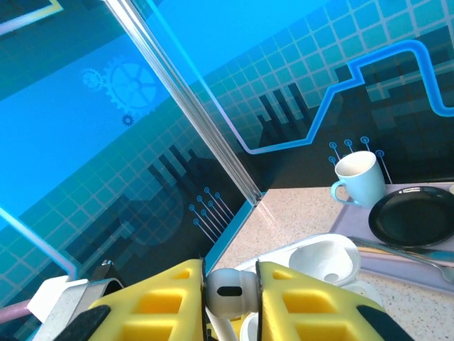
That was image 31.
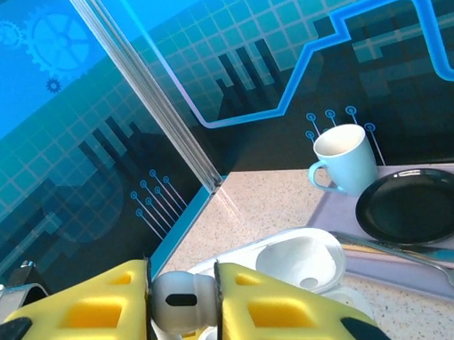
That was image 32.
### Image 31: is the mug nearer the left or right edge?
right

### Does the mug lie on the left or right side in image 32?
right

